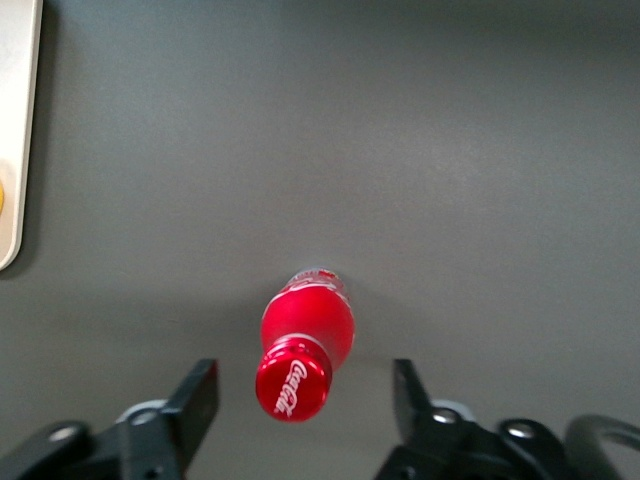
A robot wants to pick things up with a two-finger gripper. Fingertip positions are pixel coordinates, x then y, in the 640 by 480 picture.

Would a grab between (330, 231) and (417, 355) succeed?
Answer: No

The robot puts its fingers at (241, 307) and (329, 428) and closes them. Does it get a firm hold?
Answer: Yes

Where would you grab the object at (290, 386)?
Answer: [[248, 333], [363, 362]]

